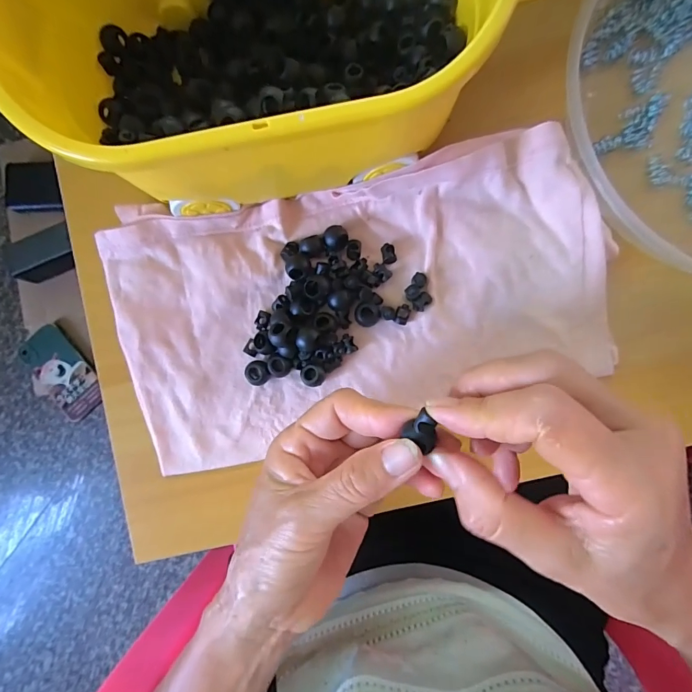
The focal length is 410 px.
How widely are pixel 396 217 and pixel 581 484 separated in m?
0.181

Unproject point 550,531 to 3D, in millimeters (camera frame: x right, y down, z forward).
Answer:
(76, 69, 150)

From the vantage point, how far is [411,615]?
296 mm

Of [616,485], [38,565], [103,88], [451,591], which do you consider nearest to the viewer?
[616,485]

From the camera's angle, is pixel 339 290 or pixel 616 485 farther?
pixel 339 290

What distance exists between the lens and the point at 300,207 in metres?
0.262

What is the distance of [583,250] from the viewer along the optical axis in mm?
242

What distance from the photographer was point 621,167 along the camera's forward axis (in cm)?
25.4

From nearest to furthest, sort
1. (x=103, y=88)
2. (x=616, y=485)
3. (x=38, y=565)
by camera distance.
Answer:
(x=616, y=485)
(x=103, y=88)
(x=38, y=565)

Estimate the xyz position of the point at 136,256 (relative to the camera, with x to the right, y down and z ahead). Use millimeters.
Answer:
(-134, -58, 260)

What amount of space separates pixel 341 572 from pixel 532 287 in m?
0.197

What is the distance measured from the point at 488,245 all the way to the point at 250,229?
152 millimetres

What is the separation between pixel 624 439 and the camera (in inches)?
5.50

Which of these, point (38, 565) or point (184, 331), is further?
point (38, 565)

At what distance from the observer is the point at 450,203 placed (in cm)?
25.4

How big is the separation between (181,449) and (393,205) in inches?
8.12

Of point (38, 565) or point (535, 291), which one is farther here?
point (38, 565)

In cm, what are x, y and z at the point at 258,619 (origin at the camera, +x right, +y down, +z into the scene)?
(-3.9, 12.4, 18.3)

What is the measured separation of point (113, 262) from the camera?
263 millimetres

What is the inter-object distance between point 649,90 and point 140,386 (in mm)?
369

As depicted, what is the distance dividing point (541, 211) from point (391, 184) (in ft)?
0.309

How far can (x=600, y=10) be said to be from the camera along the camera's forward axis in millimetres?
257

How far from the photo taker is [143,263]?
0.261 meters
